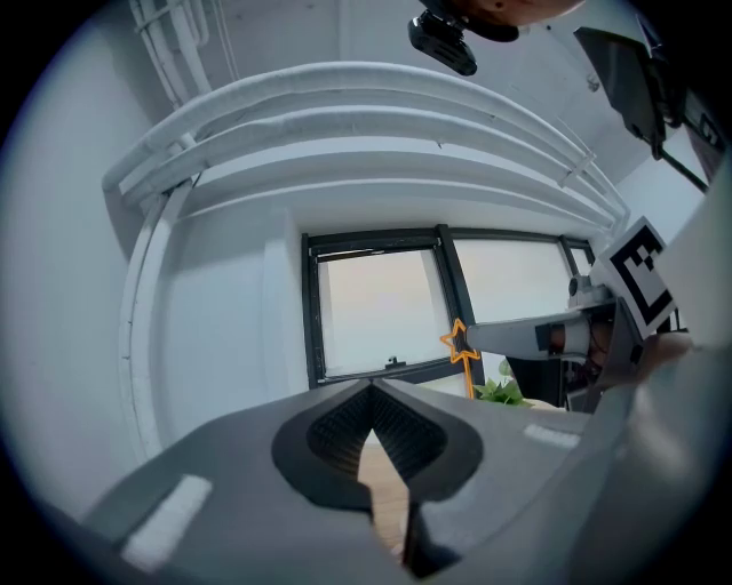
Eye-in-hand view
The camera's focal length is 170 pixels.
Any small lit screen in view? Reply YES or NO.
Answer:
NO
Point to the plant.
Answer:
(x=502, y=392)
